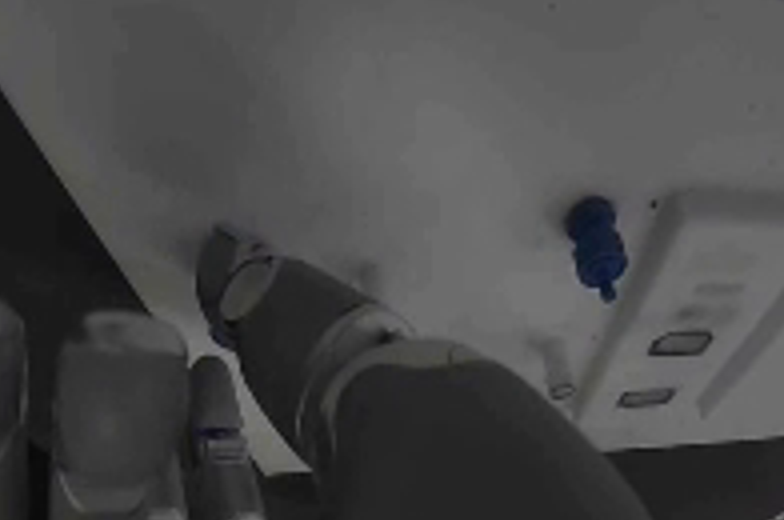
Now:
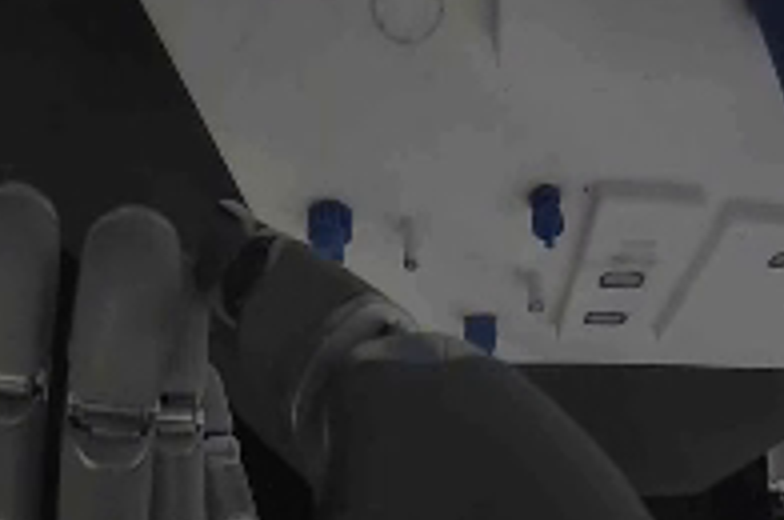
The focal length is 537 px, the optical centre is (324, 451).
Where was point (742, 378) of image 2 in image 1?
[779, 446]
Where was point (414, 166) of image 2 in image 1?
[380, 168]
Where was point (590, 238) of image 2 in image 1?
[653, 282]
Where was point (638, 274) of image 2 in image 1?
[705, 333]
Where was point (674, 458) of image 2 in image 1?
out of view
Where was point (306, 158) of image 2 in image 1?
[190, 163]
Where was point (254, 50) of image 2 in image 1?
out of view
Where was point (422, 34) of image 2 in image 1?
out of view
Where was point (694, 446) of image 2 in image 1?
out of view
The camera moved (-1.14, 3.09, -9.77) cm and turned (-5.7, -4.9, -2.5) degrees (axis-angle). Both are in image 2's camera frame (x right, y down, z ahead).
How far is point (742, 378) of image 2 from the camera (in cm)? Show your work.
Same point in image 1: (779, 446)
Lens distortion: too large to triangulate
Depth by eye ~ 34.0 cm
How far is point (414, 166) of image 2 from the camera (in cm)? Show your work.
Same point in image 1: (380, 168)
Lens distortion: too large to triangulate
Depth by eye ~ 21.2 cm
